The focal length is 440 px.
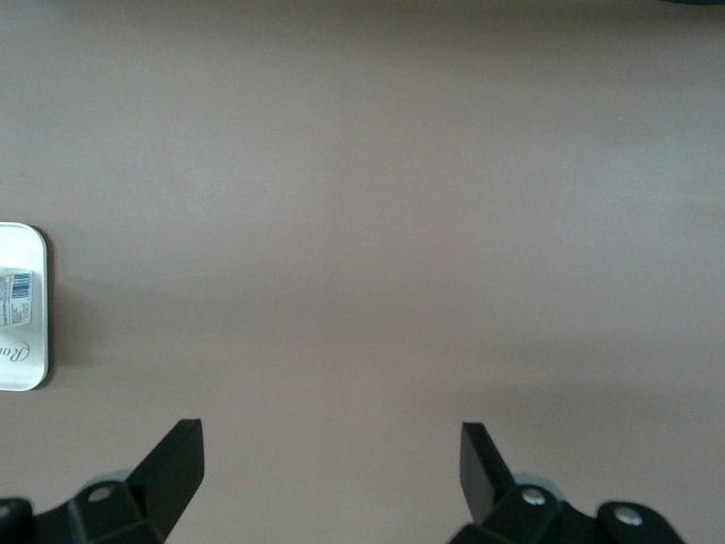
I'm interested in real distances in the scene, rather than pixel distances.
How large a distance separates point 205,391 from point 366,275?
26.3 centimetres

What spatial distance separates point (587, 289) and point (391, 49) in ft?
1.27

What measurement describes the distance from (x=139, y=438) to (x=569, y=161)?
0.67m

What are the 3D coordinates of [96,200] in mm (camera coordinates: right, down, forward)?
(-345, -95, 559)

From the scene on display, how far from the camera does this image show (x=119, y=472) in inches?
23.29

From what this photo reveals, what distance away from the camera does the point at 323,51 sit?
536 mm

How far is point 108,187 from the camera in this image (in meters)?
0.56

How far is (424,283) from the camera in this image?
559 mm

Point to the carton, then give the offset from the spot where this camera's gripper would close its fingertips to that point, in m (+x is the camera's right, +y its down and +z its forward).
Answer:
(17, 298), offset (-0.441, -0.027, 0.401)

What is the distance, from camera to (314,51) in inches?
21.12

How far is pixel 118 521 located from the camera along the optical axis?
0.10 metres

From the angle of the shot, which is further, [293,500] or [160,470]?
[293,500]

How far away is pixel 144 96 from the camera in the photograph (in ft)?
1.79

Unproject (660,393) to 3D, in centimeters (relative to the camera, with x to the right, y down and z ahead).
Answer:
(38.5, 15.6, 56.6)

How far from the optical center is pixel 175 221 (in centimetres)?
55.9

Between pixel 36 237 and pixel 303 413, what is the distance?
0.41 m

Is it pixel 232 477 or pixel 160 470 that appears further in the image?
pixel 232 477
